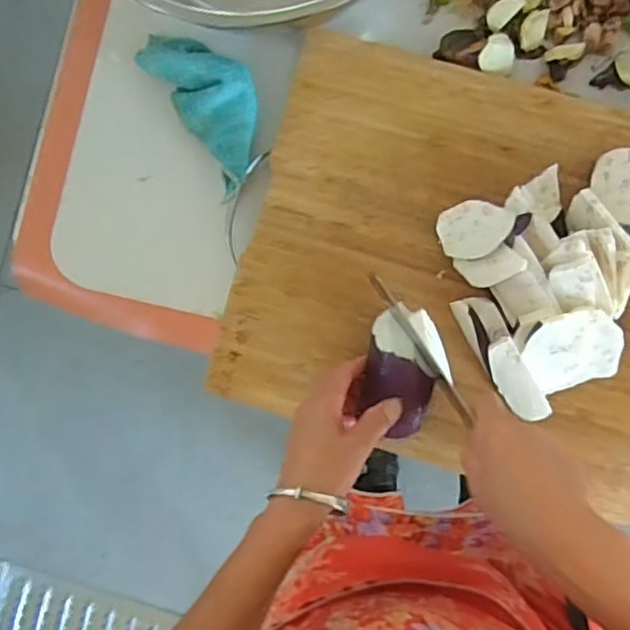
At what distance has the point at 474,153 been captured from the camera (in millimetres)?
540

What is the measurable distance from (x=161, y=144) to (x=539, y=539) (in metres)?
0.44

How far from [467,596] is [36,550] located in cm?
104.5

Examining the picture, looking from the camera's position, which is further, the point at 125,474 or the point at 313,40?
the point at 125,474

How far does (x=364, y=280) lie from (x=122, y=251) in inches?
8.74

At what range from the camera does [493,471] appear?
1.387 feet

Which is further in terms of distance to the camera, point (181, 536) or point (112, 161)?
point (181, 536)

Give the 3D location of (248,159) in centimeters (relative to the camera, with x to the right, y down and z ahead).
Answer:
(-5.7, -13.4, 55.3)

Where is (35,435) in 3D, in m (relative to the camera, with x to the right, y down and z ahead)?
(-0.563, 0.243, 1.295)

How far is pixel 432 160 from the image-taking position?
54.0 cm

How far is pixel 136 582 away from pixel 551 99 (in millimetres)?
1145

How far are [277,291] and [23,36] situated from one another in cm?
133.8

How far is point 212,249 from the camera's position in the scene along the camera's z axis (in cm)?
58.0

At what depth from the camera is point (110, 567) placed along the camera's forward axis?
126.9cm

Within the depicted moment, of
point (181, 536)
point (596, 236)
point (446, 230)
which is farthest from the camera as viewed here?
point (181, 536)

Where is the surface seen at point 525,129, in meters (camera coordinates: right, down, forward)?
(0.178, -0.157, 0.542)

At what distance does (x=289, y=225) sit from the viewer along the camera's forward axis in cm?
54.8

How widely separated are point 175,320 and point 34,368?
0.86 m

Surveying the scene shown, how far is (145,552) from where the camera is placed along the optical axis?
4.184 feet

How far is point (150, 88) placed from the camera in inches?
22.24

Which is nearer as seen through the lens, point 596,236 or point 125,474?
point 596,236

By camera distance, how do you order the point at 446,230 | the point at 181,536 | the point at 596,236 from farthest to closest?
the point at 181,536
the point at 446,230
the point at 596,236

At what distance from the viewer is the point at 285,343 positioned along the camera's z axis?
21.48 inches
